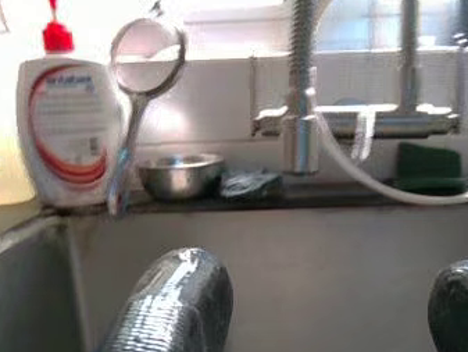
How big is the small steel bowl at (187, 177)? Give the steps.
Physical size ≈ 7.1 cm
Edges: (141, 179), (220, 176)
Size in the image = √((220 - 141)² + (179 - 176)²) = 79 px
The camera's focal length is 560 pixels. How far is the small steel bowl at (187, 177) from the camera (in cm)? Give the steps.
Distance = focal length × physical size / size in the image = 560 × 7.1 / 79 = 50.3 cm
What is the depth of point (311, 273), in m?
0.518
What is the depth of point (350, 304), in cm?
52.6
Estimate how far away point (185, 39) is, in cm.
50.3
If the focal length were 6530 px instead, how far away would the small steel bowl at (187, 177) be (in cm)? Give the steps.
Distance = focal length × physical size / size in the image = 6530 × 7.1 / 79 = 586.9 cm
